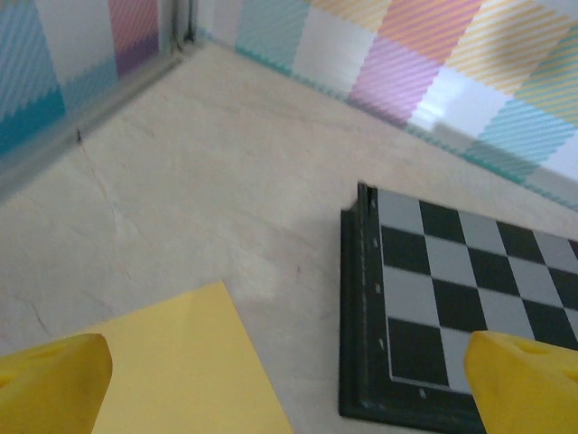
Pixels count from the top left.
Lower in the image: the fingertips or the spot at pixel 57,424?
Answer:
The spot at pixel 57,424
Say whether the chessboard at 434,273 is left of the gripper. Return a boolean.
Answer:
False
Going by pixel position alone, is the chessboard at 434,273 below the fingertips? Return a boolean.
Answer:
False
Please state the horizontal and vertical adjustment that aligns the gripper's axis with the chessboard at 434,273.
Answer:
Right by 116 mm; down by 86 mm
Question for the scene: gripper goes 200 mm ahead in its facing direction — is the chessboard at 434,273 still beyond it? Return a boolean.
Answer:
False
